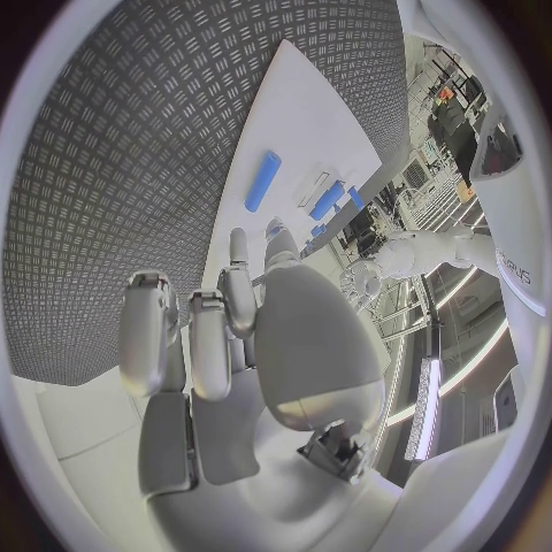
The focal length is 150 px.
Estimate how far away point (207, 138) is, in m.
0.08
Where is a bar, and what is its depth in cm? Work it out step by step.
Location: (262, 181)
Endpoints: (247, 209), (275, 152)
Size in pixels = √((275 - 247)² + (209 - 152)²) = 64 px
True size ≈ 5.0 cm
Distance = focal length · true size / size in pixels = 150 · 5.0 / 64 = 11.7 cm
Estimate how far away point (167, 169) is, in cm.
8.1
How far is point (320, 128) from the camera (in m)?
0.12
